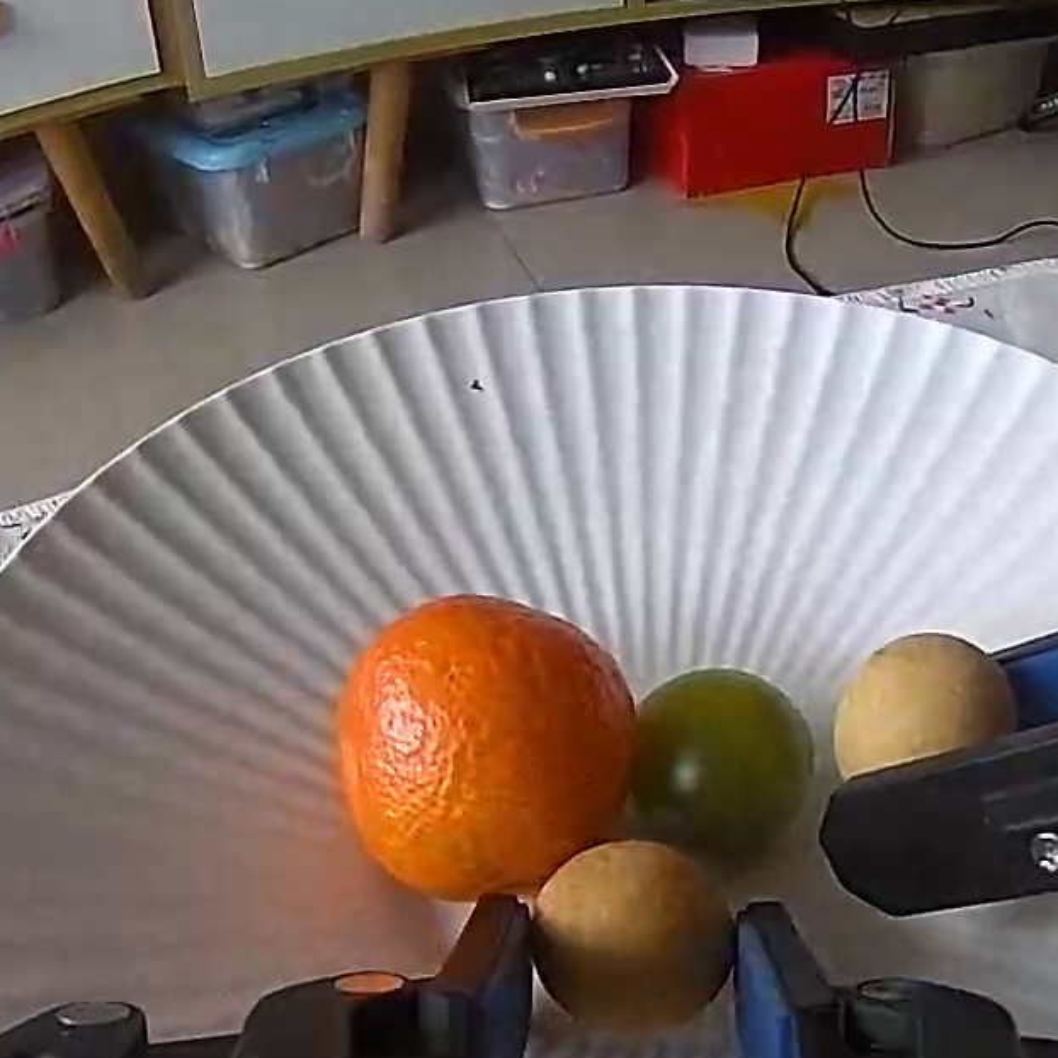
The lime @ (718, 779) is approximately 2.4cm in width.
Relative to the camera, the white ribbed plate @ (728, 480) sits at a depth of 21.7cm.
